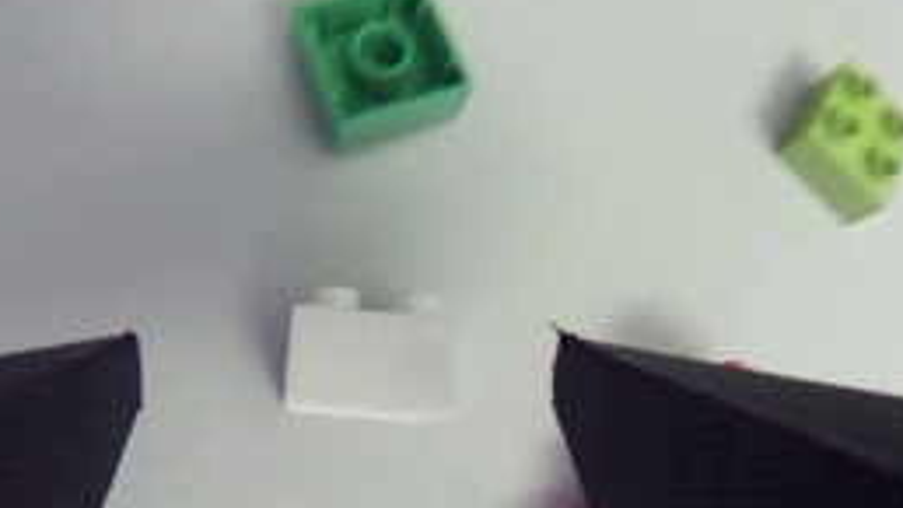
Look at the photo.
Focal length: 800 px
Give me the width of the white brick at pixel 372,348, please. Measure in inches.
About 0.8 in

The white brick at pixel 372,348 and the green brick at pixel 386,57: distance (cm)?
About 7.0 cm

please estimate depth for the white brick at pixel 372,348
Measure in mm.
About 143 mm

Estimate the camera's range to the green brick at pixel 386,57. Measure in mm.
About 183 mm

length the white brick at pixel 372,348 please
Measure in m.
About 0.031 m

